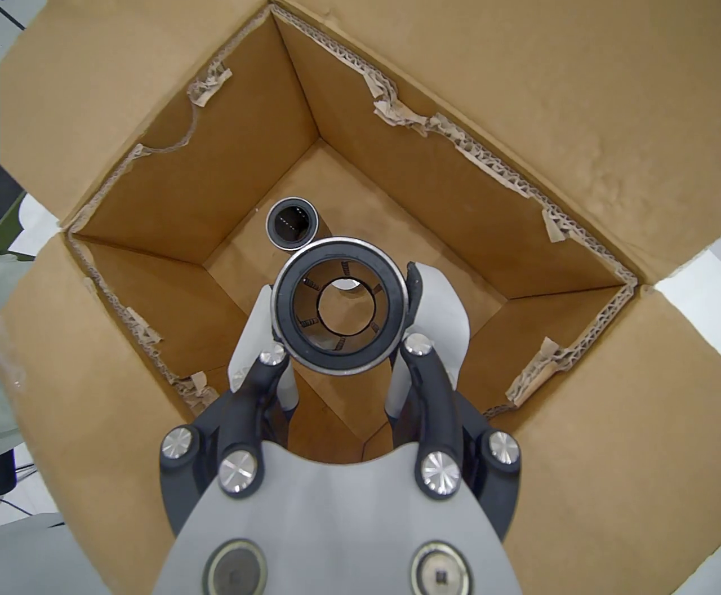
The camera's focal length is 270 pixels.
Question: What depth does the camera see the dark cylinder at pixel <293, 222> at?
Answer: 26.4 cm

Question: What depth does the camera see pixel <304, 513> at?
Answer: 5.2 cm

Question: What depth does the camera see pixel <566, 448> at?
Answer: 12.2 cm

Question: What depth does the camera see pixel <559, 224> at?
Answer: 13.7 cm

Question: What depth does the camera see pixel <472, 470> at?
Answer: 6.8 cm

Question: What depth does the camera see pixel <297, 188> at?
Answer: 32.3 cm

